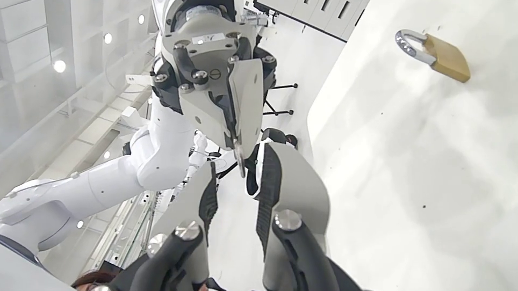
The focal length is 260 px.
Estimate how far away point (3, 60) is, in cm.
340.7
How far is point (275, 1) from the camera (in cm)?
195.4
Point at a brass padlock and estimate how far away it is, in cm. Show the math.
Position in the image: (437, 58)
Opposite edges: (395, 34), (469, 71)
Size in the image = √((469 - 395)² + (71 - 34)²) = 83 px
Physical size ≈ 6.6 cm
Depth = focal length × physical size / size in the image = 260 × 6.6 / 83 = 20.7 cm
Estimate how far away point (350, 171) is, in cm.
34.0
